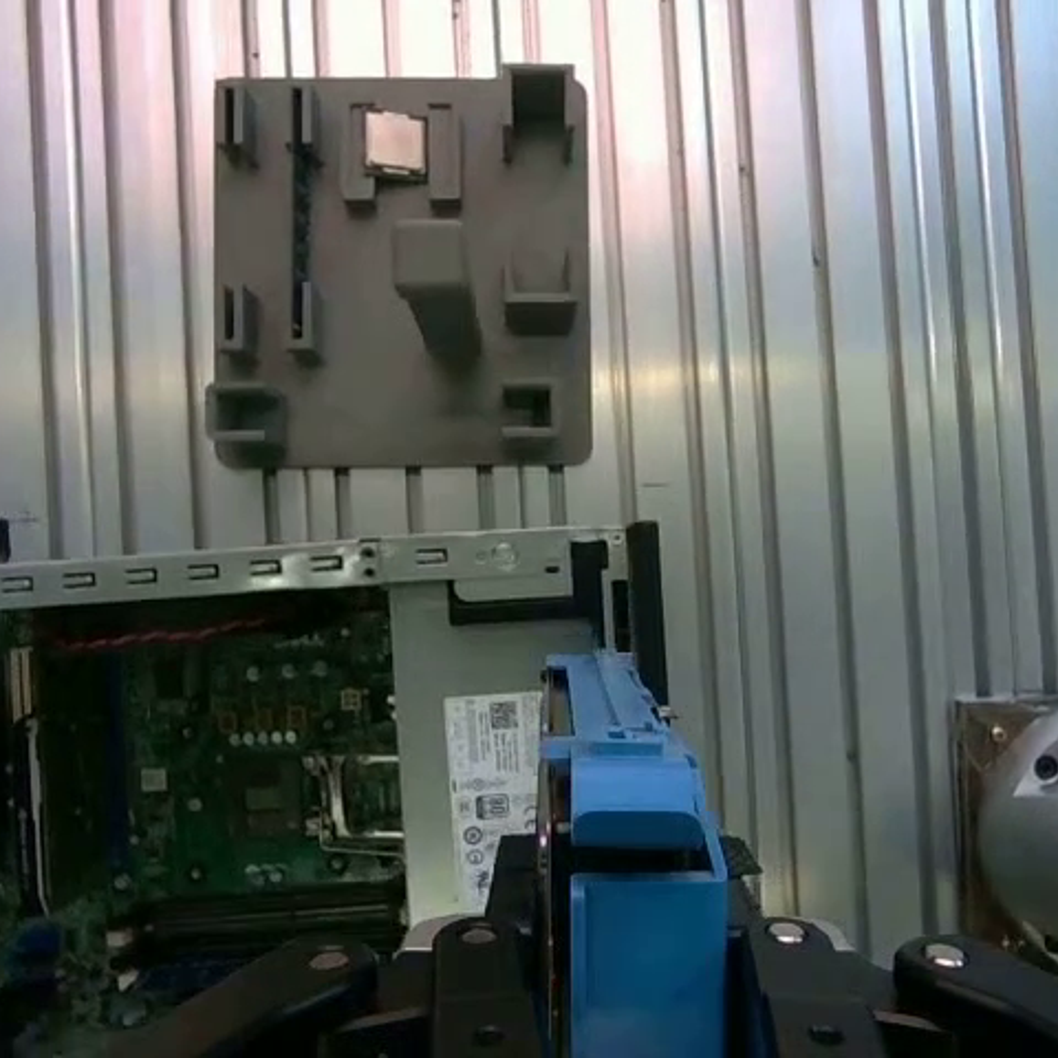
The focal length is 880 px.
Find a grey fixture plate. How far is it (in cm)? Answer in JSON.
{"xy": [435, 243], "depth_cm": 34.6}
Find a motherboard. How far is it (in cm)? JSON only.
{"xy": [184, 810], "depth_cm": 46.3}
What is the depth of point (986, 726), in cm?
48.8
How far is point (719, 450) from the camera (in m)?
0.49
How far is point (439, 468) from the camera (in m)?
0.49
